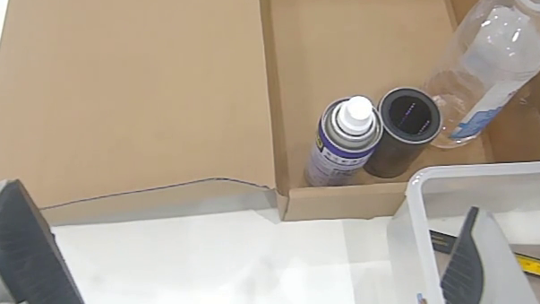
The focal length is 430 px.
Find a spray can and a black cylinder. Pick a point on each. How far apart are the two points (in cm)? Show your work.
Spray can: pixel (351, 123), depth ≈ 29.0 cm
Black cylinder: pixel (411, 117), depth ≈ 34.4 cm
Gap in the image plane ≈ 6.3 cm
Depth gap = 34.4 - 29.0 = 5.4 cm
Total distance = sqrt(gap in the image plane^2 + depth gap^2) = sqrt(6.3^2 + 5.4^2) = 8.3 cm
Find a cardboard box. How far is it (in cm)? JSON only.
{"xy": [168, 67], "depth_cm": 37.5}
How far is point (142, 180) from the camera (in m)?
0.341
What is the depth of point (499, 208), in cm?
36.3
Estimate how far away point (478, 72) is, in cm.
29.5
